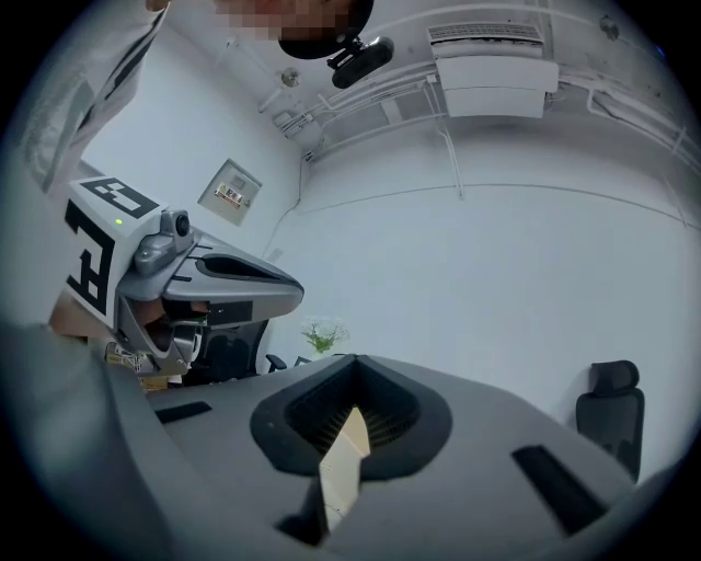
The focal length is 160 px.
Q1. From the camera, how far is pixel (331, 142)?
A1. 167.5 cm.

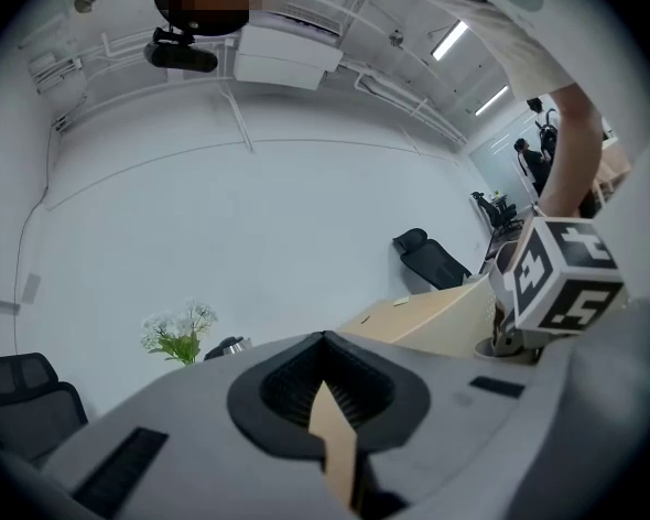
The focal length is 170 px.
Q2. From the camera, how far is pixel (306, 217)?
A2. 97.3 cm.

